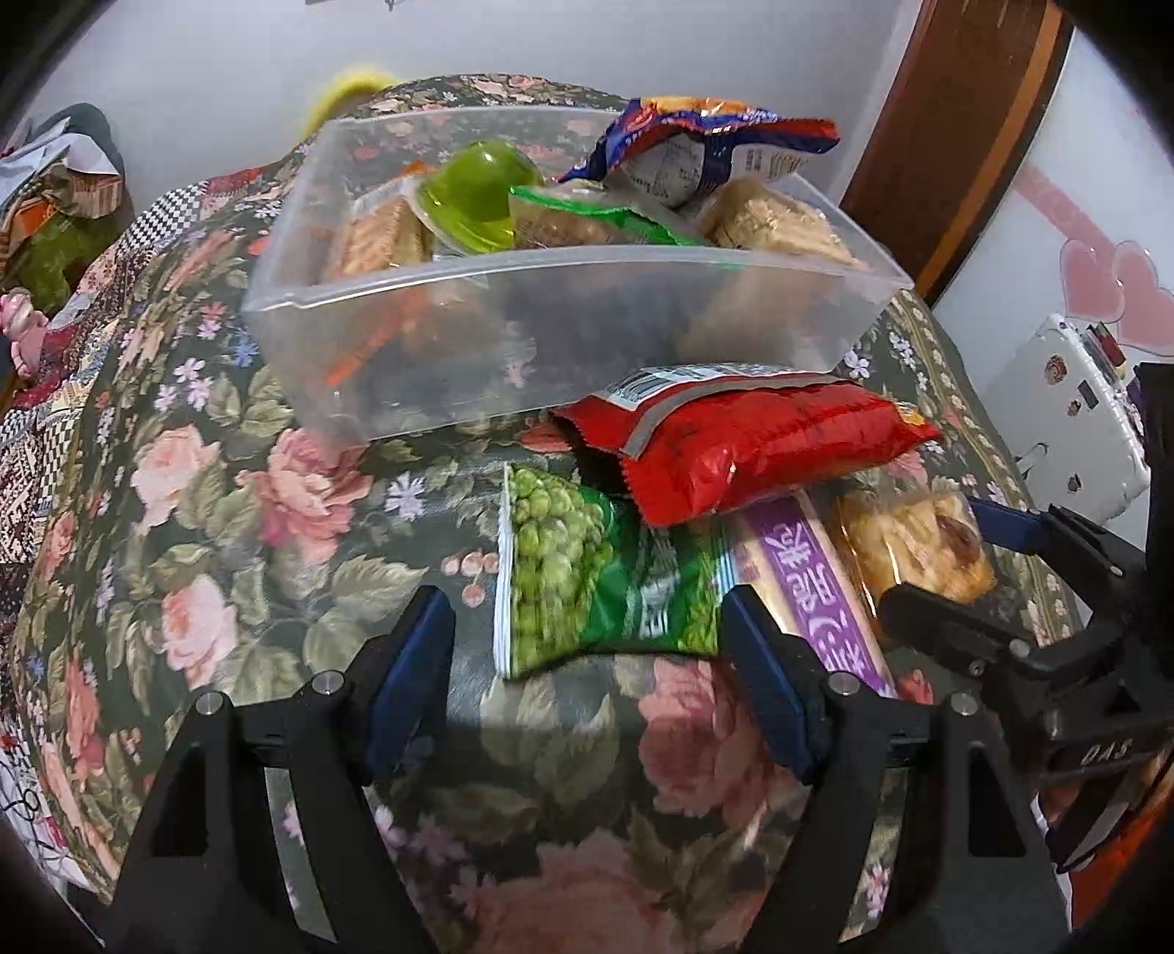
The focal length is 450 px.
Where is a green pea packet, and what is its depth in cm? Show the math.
Position in the image: (588, 577)
Endpoints: (498, 571), (732, 583)
Size in the image = sqrt((732 - 498)^2 + (583 - 571)^2) = 234 px
True size ≈ 6.4 cm
Depth = focal length * true size / size in the image = 450 * 6.4 / 234 = 12.3 cm
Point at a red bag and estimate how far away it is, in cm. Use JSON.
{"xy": [703, 439], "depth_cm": 10.3}
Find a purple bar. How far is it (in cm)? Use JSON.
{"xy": [805, 574], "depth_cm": 12.1}
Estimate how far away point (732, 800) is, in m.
0.10
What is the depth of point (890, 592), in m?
0.11
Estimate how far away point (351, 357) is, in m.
0.11
